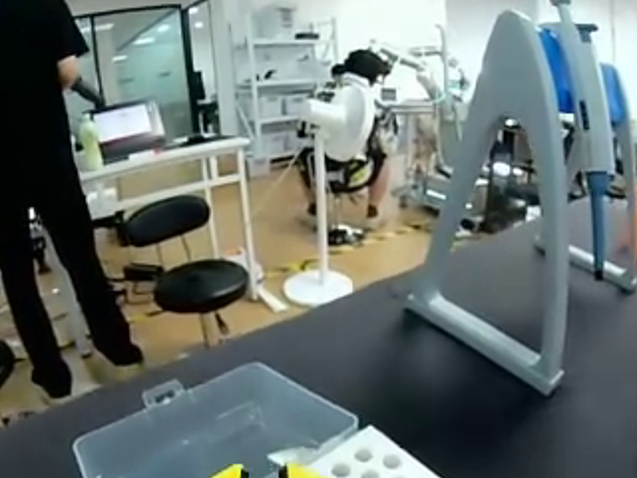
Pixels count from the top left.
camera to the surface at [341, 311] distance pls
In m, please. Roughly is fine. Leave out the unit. 0.4
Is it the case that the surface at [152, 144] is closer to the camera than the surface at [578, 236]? no
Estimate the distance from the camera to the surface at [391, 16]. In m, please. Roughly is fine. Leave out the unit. 5.4
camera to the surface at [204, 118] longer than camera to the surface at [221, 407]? yes
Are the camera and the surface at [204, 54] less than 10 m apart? yes
